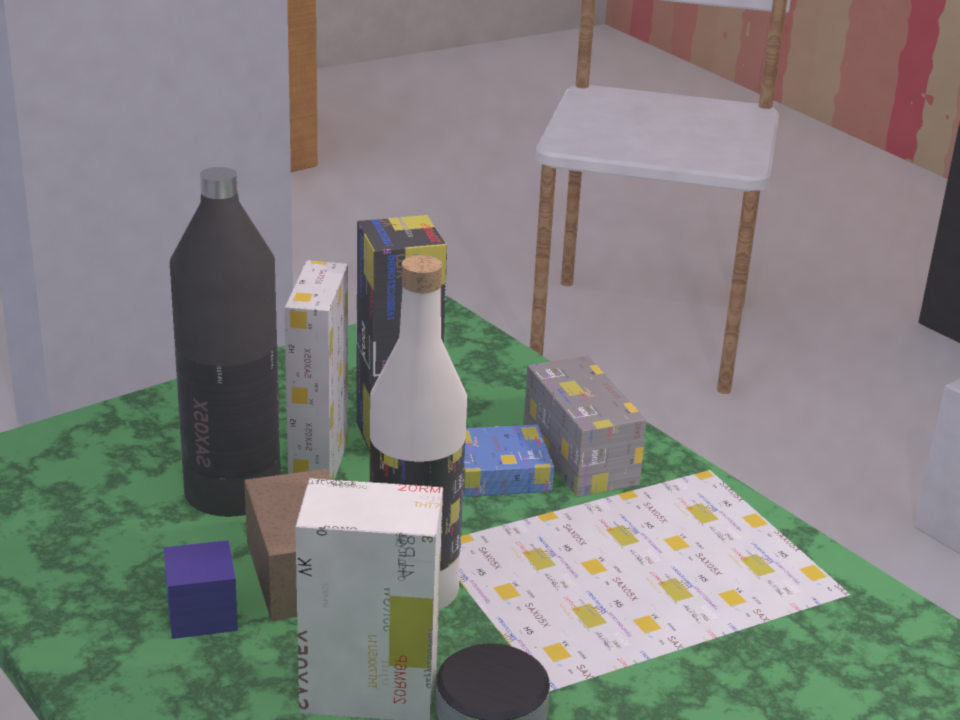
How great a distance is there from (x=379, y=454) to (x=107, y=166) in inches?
58.33

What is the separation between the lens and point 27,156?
241.9cm

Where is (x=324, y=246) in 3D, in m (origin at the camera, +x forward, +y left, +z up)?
(3.522, 0.360, 0.263)

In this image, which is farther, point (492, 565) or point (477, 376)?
point (477, 376)

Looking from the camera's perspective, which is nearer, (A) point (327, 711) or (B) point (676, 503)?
(A) point (327, 711)

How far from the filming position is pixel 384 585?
1.080 m

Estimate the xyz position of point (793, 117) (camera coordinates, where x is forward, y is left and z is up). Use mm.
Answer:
(4424, -911, 705)

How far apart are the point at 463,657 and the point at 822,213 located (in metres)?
2.861

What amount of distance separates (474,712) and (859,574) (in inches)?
16.01

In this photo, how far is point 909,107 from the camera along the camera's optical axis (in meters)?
4.106

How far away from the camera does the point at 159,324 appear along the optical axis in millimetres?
2710

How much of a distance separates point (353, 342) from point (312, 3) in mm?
2260

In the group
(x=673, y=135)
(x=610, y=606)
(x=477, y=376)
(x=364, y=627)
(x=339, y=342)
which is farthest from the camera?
(x=673, y=135)

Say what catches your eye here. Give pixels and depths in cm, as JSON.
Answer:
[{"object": "box", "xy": [317, 368], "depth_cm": 133.5}]

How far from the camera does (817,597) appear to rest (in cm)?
129.4

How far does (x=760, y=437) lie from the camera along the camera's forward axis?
2.866 m

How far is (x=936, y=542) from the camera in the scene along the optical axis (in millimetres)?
2592

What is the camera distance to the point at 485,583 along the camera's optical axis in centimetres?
129.2
